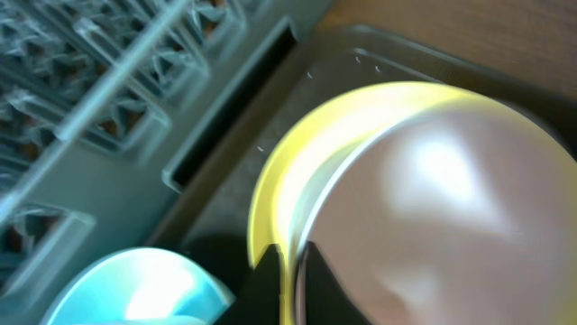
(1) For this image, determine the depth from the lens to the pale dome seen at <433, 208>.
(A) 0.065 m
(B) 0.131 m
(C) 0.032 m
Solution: B
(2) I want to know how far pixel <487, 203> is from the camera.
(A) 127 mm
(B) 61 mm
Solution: A
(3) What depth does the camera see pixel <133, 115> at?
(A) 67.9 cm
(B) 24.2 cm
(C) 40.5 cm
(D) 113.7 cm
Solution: B
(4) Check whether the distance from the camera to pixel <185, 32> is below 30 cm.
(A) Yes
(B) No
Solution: A
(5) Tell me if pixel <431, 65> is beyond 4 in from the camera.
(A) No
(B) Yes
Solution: B
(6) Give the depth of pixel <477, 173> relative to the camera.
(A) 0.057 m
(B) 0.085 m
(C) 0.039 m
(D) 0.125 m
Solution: D
